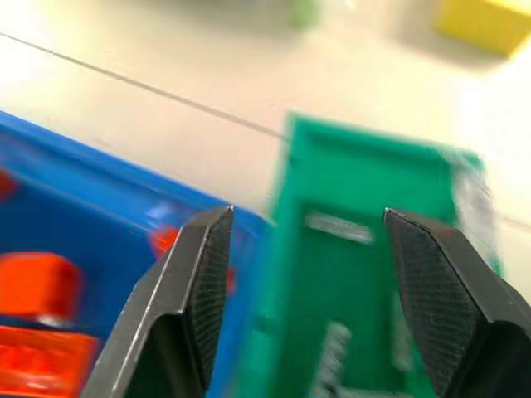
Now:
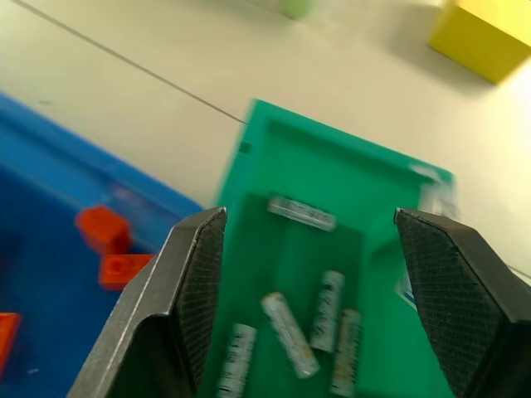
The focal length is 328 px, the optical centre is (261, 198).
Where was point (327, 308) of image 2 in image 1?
moved
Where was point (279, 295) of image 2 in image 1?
moved
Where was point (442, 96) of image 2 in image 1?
[455, 78]
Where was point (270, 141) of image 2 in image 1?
[311, 150]
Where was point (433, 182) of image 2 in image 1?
[461, 166]
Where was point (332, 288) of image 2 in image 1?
moved
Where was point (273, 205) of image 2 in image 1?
moved
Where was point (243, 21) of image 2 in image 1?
[258, 37]
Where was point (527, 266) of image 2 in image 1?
out of view
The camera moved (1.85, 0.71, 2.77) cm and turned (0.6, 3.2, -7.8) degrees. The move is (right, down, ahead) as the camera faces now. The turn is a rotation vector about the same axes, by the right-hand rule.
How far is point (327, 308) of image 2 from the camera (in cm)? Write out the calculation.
Same point in image 1: it moved, so can't triangulate
Depth ≈ 19.8 cm
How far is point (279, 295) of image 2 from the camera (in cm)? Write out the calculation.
Same point in image 1: it moved, so can't triangulate
Depth ≈ 19.4 cm
